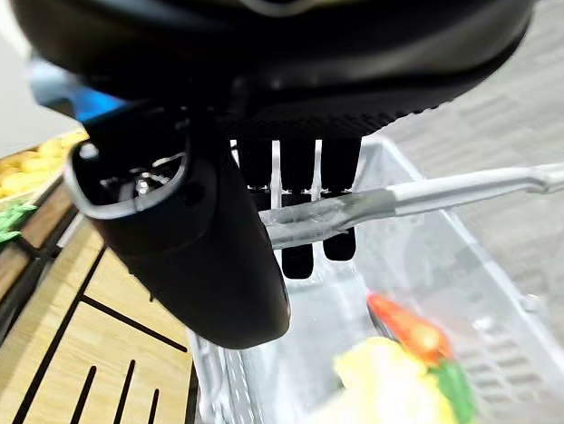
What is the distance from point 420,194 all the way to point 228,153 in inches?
3.22

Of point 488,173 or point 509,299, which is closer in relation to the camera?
point 488,173

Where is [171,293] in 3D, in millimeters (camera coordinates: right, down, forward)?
(-27, 20, 65)

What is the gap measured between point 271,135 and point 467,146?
47.72 inches

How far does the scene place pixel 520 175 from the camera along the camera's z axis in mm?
124

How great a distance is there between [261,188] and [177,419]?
76.9 cm

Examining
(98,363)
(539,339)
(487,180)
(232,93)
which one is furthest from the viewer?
(98,363)

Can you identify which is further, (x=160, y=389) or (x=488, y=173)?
(x=160, y=389)

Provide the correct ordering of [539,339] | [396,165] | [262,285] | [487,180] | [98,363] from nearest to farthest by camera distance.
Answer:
1. [262,285]
2. [487,180]
3. [539,339]
4. [396,165]
5. [98,363]

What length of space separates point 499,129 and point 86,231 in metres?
1.367

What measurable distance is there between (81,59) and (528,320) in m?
0.280

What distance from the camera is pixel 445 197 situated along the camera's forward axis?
11.1cm

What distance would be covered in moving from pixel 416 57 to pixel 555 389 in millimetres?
264

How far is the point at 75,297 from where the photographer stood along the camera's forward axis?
1.832ft

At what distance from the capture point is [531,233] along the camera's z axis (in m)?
0.711

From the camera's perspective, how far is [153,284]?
6.3 cm

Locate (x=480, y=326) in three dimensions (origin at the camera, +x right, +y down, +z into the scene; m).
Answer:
(0.173, 0.100, 0.237)

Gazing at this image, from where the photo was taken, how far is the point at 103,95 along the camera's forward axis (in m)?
0.053

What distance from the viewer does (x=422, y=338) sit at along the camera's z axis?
0.284m

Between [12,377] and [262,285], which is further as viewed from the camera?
[12,377]

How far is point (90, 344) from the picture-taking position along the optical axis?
547 millimetres

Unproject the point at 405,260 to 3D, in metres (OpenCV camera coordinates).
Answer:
(0.142, 0.055, 0.315)

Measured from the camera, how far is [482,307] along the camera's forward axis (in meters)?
0.231
